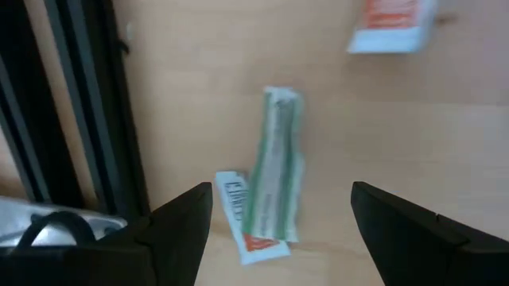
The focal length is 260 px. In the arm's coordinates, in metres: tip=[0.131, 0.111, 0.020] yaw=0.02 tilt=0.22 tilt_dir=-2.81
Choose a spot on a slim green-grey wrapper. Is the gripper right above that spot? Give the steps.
Slim green-grey wrapper: at (274, 162)
Going straight down, the gripper lands at: (288, 154)
Gap right in the image ≈ -0.007 m
Gap up in the image ≈ -0.006 m
Image right, in the arm's axes = (cos(yaw), sin(yaw)) = (cos(0.02), sin(0.02)) = (1.000, 0.020)
Image up, in the arm's axes = (-sin(yaw), cos(yaw)) = (-0.020, 1.000)
Move = gap right × image right + gap up × image up = -0.007 × (1.000, 0.020) + (-0.006) × (-0.020, 1.000) = (-0.007, -0.006) m
Goal = tip + move = (0.131, 0.111) + (-0.007, -0.006) = (0.124, 0.105) m
Length of the move = √((-0.007)² + (-0.006)²) = 0.009 m
Lined up (within 0.02 m)? 0.009 < 0.02, so yes
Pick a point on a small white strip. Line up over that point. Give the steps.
Small white strip: at (239, 214)
Going straight down, the gripper lands at: (288, 154)
Gap right in the image ≈ -0.028 m
Gap up in the image ≈ -0.042 m
Image right, in the arm's axes = (cos(yaw), sin(yaw)) = (cos(0.02), sin(0.02)) = (1.000, 0.020)
Image up, in the arm's axes = (-sin(yaw), cos(yaw)) = (-0.020, 1.000)
Move = gap right × image right + gap up × image up = -0.028 × (1.000, 0.020) + (-0.042) × (-0.020, 1.000) = (-0.027, -0.043) m
Goal = tip + move = (0.131, 0.111) + (-0.027, -0.043) = (0.104, 0.068) m
Length of the move = √((-0.027)² + (-0.043)²) = 0.051 m
Lined up already (within 0.02 m)? 0.051 ≥ 0.02, so no
